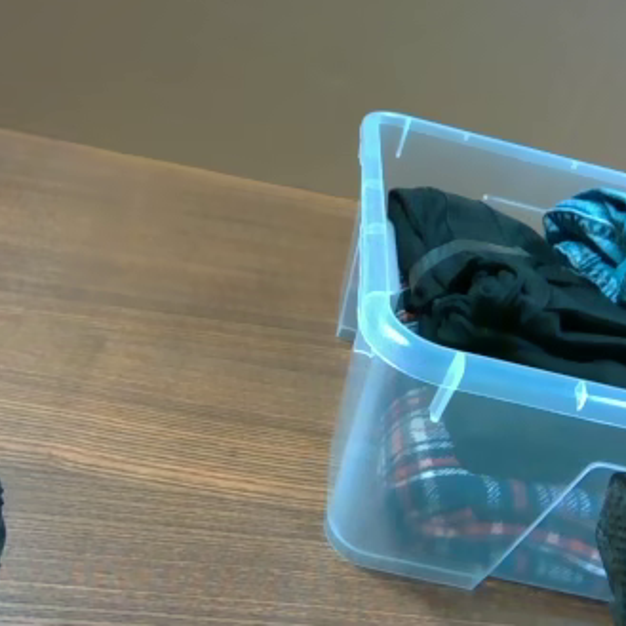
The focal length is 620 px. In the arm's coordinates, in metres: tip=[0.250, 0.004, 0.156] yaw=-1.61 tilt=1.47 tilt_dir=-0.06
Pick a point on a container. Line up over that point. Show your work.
Container: at (453, 413)
Spot straight below the gripper: below the picture
Offset right in the picture ≈ 0.066 m
Offset up in the picture ≈ 0.095 m
Picture right, in the arm's axes = (cos(yaw), sin(yaw)) = (cos(-1.61), sin(-1.61)) = (-0.039, -0.999)
Picture up, in the arm's axes = (-sin(yaw), cos(yaw)) = (0.999, -0.039)
Move = offset right · picture right + offset up · picture up = 0.066 · (-0.039, -0.999) + 0.095 · (0.999, -0.039) = (0.092, -0.070) m
Target = tip + move = (0.250, 0.004) + (0.092, -0.070) = (0.342, -0.066) m
Length of the move = √(0.092² + (-0.070)²) = 0.116 m
Already lined up (within 0.02 m)? 0.116 ≥ 0.02, so no
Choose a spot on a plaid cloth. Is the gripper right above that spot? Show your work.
Plaid cloth: at (463, 510)
Spot straight below the gripper: below the picture
Offset right in the picture ≈ 0.090 m
Offset up in the picture ≈ 0.098 m
Picture right, in the arm's axes = (cos(yaw), sin(yaw)) = (cos(-1.61), sin(-1.61)) = (-0.039, -0.999)
Picture up, in the arm's axes = (-sin(yaw), cos(yaw)) = (0.999, -0.039)
Move = offset right · picture right + offset up · picture up = 0.090 · (-0.039, -0.999) + 0.098 · (0.999, -0.039) = (0.094, -0.094) m
Target = tip + move = (0.250, 0.004) + (0.094, -0.094) = (0.344, -0.090) m
Length of the move = √(0.094² + (-0.094)²) = 0.133 m
Lined up (within 0.02 m)? 0.133 ≥ 0.02, so no
